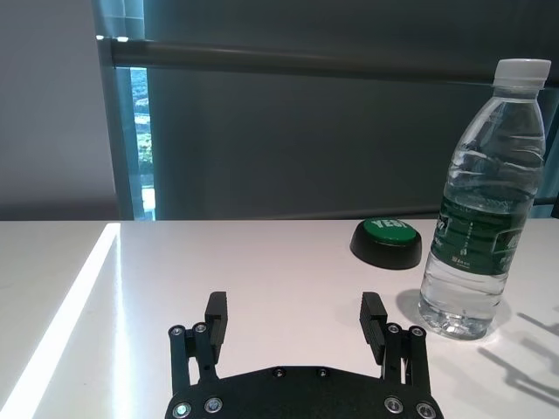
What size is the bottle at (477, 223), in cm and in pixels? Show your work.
Actual span ≈ 22.5 cm
Edge pixels: (441, 333), (532, 59)
Span in pixels = sqrt((532 - 441)^2 + (333 - 59)^2) = 289 px
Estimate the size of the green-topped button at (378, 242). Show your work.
Actual span ≈ 8.0 cm
Edge pixels: (352, 239), (420, 247)
Span in pixels = sqrt((420 - 352)^2 + (247 - 239)^2) = 68 px
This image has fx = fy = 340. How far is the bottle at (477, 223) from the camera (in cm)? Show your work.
Distance = focal length * actual span / span in pixels = 340 * 22.5 / 289 = 26.5 cm
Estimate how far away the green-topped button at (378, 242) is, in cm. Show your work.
Distance = focal length * actual span / span in pixels = 340 * 8.0 / 68 = 40.0 cm
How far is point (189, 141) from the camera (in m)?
0.903
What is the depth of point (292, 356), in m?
0.273
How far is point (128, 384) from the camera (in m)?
0.240
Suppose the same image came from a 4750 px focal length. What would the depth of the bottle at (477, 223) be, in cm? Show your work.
Distance = focal length * actual span / span in pixels = 4750 * 22.5 / 289 = 369.8 cm
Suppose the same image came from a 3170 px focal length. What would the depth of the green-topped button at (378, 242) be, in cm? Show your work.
Distance = focal length * actual span / span in pixels = 3170 * 8.0 / 68 = 372.9 cm
